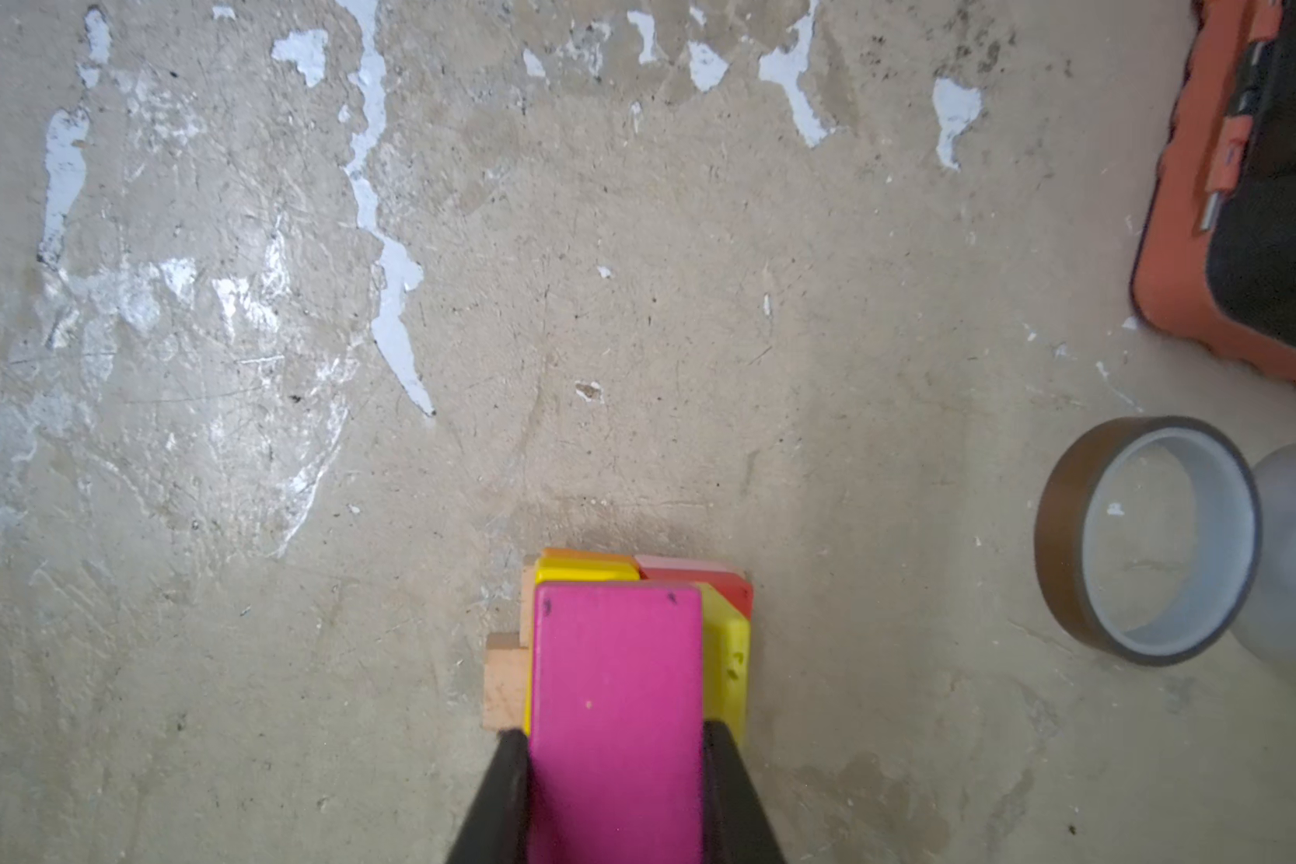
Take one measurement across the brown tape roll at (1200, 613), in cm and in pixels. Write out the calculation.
Real span ≈ 9.0 cm
Opposite edges: (1147, 418), (1147, 664)
Apparent span = 664 - 418 = 246 px
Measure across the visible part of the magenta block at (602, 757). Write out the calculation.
Real span ≈ 2.7 cm
Opposite edges: (530, 757), (700, 757)
Apparent span = 700 - 530 = 170 px
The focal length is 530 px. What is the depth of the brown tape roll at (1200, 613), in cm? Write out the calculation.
Distance = focal length · real span / apparent span = 530 · 9.0 / 246 = 19.4 cm
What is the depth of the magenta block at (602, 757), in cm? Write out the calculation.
Distance = focal length · real span / apparent span = 530 · 2.7 / 170 = 8.4 cm
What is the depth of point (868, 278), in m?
0.19
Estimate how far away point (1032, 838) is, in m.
0.22
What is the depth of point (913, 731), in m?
0.21
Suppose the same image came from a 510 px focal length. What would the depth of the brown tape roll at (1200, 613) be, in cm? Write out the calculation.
Distance = focal length · real span / apparent span = 510 · 9.0 / 246 = 18.7 cm
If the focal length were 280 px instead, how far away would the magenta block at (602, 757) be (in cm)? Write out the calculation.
Distance = focal length · real span / apparent span = 280 · 2.7 / 170 = 4.4 cm
